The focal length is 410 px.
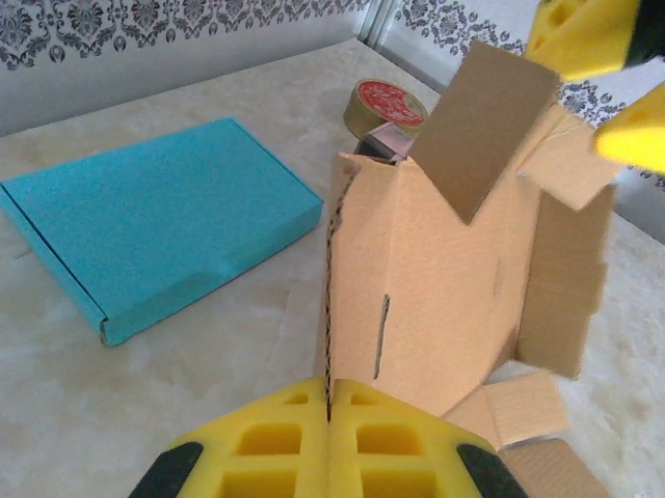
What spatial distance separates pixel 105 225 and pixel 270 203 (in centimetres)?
12.1

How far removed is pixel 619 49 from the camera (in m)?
0.195

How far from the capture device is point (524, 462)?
0.942 feet

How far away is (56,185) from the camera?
0.277 m

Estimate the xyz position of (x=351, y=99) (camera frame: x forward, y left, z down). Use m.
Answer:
(0.493, -0.032, -0.186)

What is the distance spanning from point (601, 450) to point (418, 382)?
21.6cm

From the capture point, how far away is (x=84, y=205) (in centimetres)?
27.4

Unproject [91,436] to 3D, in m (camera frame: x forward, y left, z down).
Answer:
(0.220, 0.127, 0.100)

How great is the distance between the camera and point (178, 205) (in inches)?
11.82

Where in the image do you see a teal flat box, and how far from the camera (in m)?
(156, 233), 0.279 m

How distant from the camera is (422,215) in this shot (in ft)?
0.576

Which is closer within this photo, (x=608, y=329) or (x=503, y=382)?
(x=503, y=382)

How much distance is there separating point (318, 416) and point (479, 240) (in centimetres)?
18.3

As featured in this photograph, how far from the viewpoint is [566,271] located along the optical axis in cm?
29.4

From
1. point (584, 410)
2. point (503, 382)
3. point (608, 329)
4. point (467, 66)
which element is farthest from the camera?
point (608, 329)

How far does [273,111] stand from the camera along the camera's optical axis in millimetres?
474

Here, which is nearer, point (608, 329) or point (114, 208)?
point (114, 208)

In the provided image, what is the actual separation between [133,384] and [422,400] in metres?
0.170
